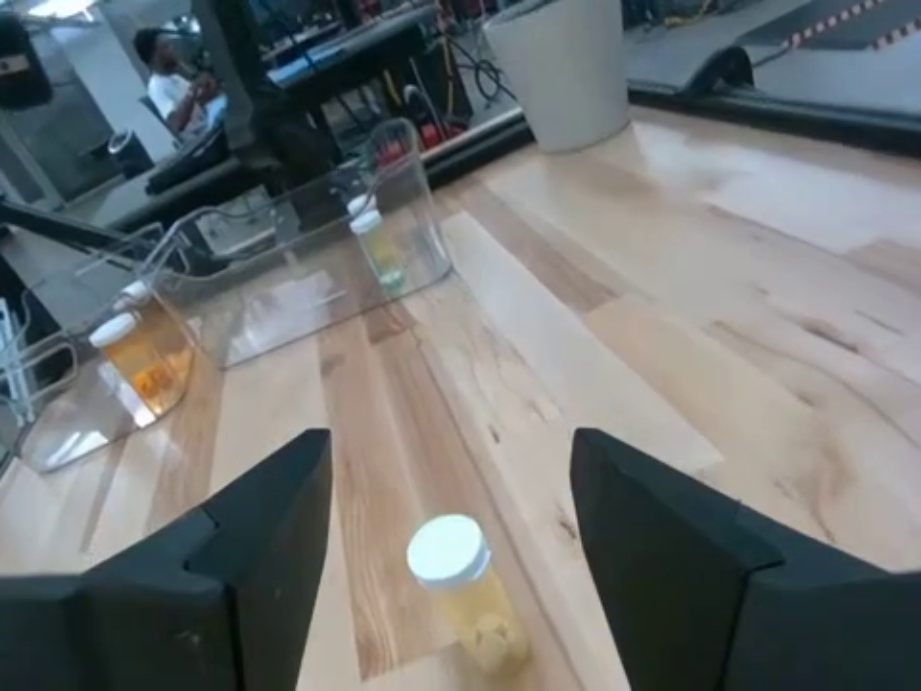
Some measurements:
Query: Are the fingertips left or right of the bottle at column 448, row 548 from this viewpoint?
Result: Left
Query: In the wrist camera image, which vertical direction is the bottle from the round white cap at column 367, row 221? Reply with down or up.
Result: Down
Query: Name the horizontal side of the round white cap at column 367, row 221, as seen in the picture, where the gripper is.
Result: Right
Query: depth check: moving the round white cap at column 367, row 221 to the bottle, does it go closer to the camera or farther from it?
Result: Closer
